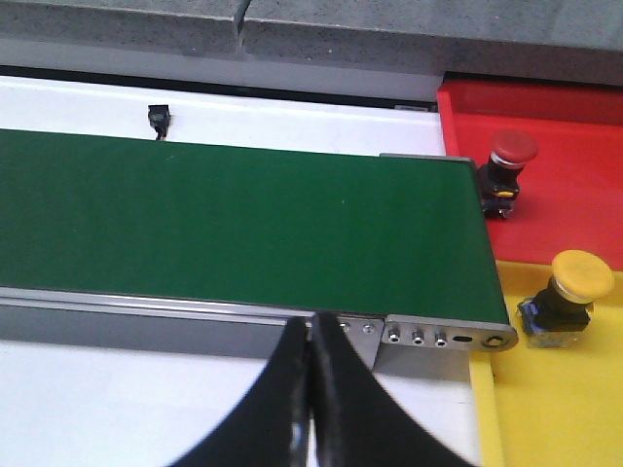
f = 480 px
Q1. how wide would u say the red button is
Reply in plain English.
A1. Probably around 35 millimeters.

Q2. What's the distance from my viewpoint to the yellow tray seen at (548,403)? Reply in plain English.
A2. It's roughly 328 millimeters from the lens.

